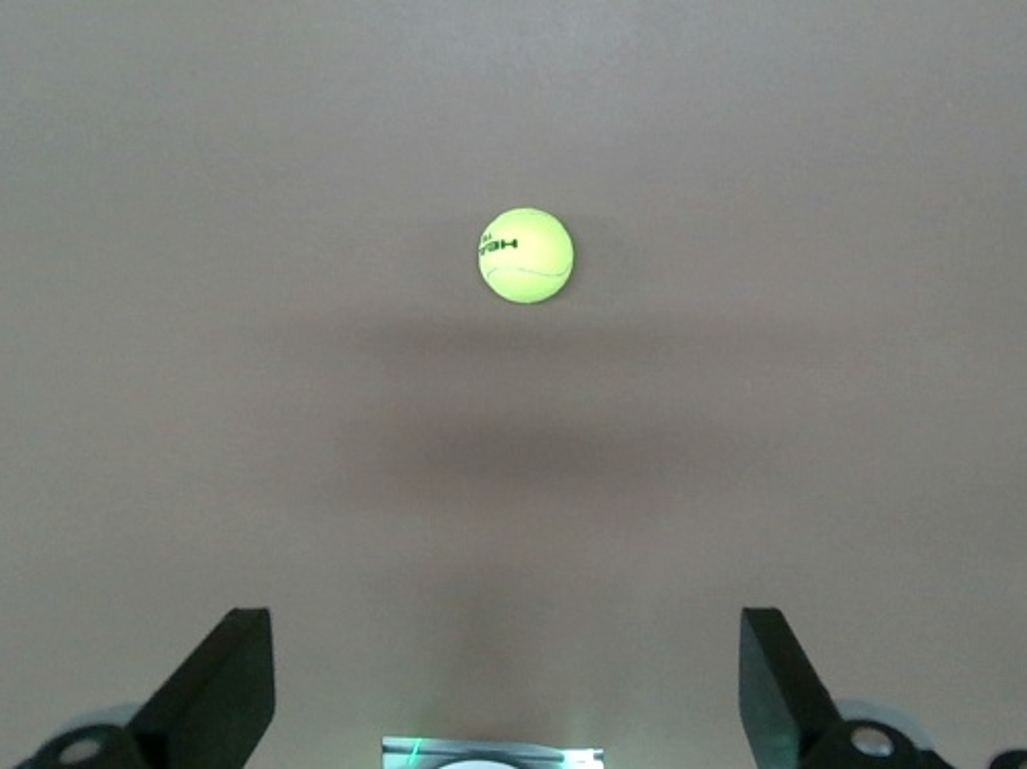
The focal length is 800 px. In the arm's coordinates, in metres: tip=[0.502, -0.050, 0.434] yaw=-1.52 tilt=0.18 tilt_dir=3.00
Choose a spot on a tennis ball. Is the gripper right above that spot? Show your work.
Tennis ball: at (526, 252)
Where the gripper would land: (562, 263)
Error right in the image: about -0.023 m
Error up in the image: about 0.009 m
Image right, in the arm's axes = (cos(yaw), sin(yaw)) = (cos(-1.52), sin(-1.52)) = (0.051, -0.999)
Image up, in the arm's axes = (-sin(yaw), cos(yaw)) = (0.999, 0.051)
Move = error right * image right + error up * image up = -0.023 * (0.051, -0.999) + 0.009 * (0.999, 0.051) = (0.008, 0.023) m
Goal = tip + move = (0.502, -0.050) + (0.008, 0.023) = (0.510, -0.027) m
Length of the move = sqrt(0.008^2 + 0.023^2) = 0.024 m
Lined up (within 0.02 m)? 0.024 >= 0.02, so no
